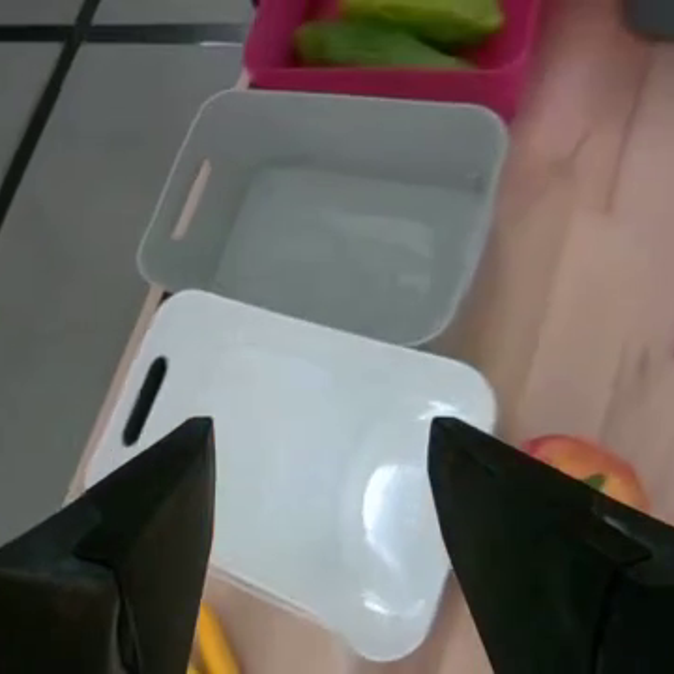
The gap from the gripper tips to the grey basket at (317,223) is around 334 mm.
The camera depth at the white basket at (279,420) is 391 mm.
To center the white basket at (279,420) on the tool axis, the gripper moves 2 mm to the left and 125 mm down.
